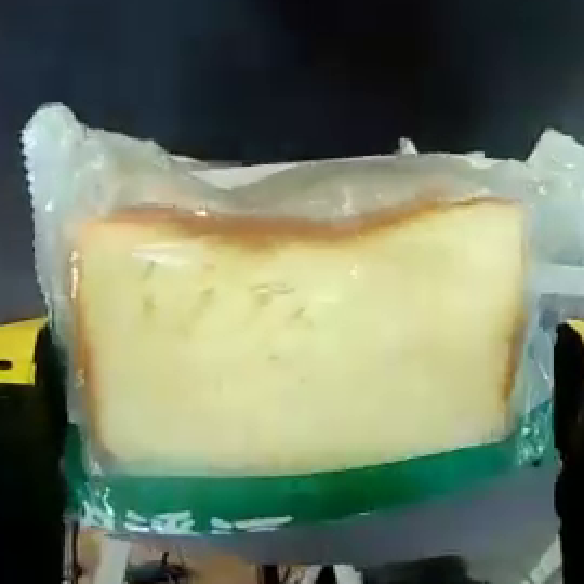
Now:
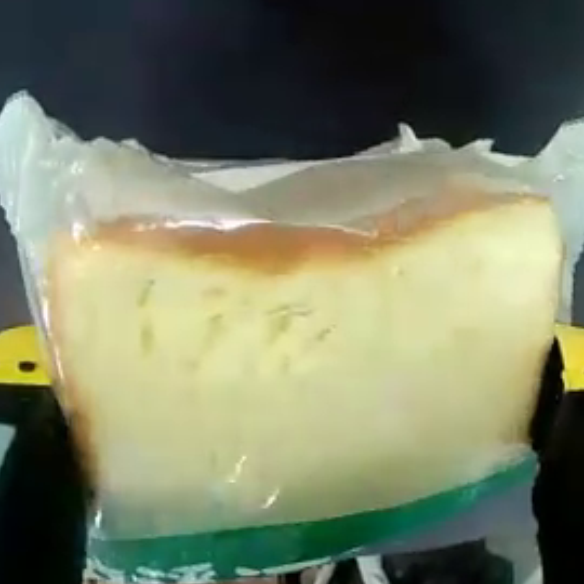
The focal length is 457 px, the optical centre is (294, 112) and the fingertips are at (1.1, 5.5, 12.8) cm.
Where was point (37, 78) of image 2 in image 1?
[62, 79]
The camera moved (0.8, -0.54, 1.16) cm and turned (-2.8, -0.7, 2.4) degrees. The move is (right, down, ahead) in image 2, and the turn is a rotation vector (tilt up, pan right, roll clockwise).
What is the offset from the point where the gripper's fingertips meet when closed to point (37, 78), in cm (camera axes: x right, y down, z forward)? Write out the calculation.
In image 1: (62, 79)
Lens distortion: too large to triangulate
Depth by eye ≈ 18.3 cm
Right of the camera ≈ -11.6 cm
Down from the camera ≈ -1.5 cm
Offset = (right, down, depth) - fingertips = (-11.6, -1.5, 18.3) - (1.1, 5.5, 12.8) = (-12.7, -7.0, 5.5) cm
Between the fingers? no
